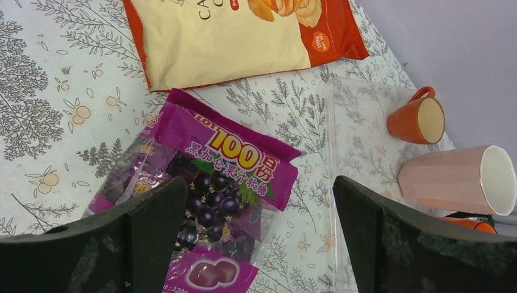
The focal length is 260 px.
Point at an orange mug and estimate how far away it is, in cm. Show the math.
Position in the image: (417, 121)
Endpoints: (401, 139), (440, 105)
Apparent size = √((440 − 401)² + (139 − 105)²) = 52 px
Real size ≈ 6.9 cm
Depth = focal length × real size / apparent size = 260 × 6.9 / 52 = 34.5 cm
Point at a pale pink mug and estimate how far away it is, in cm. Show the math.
Position in the image: (462, 180)
Endpoints: (457, 149), (457, 210)
Apparent size = 210 − 149 = 61 px
Real size ≈ 7.6 cm
Depth = focal length × real size / apparent size = 260 × 7.6 / 61 = 32.4 cm
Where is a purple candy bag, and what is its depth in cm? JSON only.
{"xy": [192, 144], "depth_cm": 18.7}
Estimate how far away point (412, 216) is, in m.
0.087
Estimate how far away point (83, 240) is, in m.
0.065
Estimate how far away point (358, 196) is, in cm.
11.3
